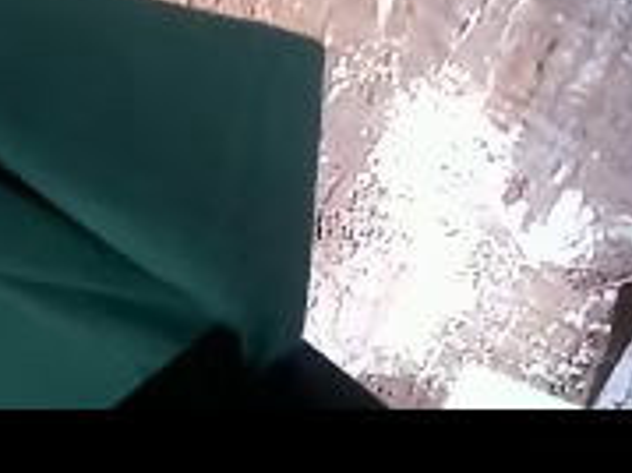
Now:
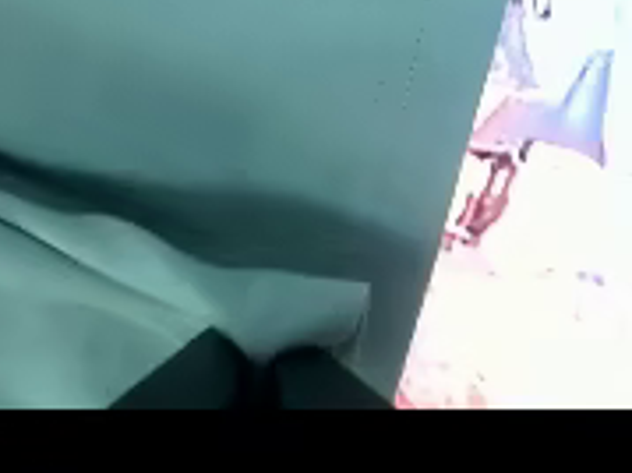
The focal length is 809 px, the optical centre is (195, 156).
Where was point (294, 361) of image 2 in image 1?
on the gripper
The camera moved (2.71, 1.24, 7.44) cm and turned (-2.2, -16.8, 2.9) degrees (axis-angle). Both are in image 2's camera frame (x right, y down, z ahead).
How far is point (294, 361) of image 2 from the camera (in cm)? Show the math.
Match in image 1: it moves with the camera, so can't triangulate
Depth by eye ≈ 16.0 cm
